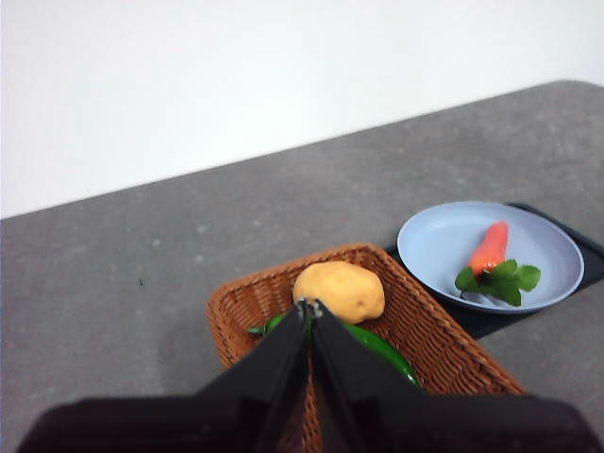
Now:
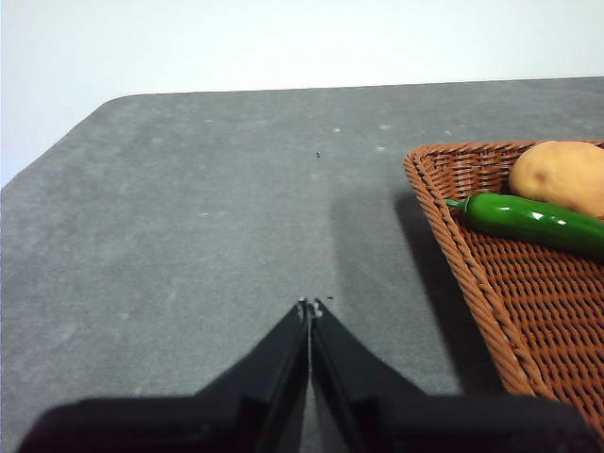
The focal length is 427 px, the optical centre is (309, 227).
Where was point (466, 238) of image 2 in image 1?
hidden
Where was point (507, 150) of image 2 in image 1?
[289, 271]
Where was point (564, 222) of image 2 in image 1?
hidden
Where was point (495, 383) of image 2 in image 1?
out of view
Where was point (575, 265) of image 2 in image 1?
hidden
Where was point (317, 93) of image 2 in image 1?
[133, 195]
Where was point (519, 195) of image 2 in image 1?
hidden
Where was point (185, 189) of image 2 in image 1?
[8, 367]
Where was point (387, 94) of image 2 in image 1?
[201, 183]
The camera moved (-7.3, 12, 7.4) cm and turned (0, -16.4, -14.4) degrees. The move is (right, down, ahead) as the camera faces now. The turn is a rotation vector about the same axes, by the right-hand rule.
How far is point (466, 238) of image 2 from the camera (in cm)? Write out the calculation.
In image 1: hidden, so can't triangulate
Depth by eye ≈ 33.4 cm
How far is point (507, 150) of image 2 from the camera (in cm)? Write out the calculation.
In image 1: (289, 271)
Lens distortion: small
With the camera's turn undone = (289, 271) rotated by (0, 16.4, 14.4) degrees = (401, 281)
Shift in y = 281 - 150 = 131 px
Pixels from centre = 281 - 227 = 54 px
Depth = (focal length · move down - pixels from centre · move ahead) / shift = (427 · 12 - 54 · 7.4) / 131 = (5124 - 399.6) / 131 = 4724.4 / 131 = 36.1 cm
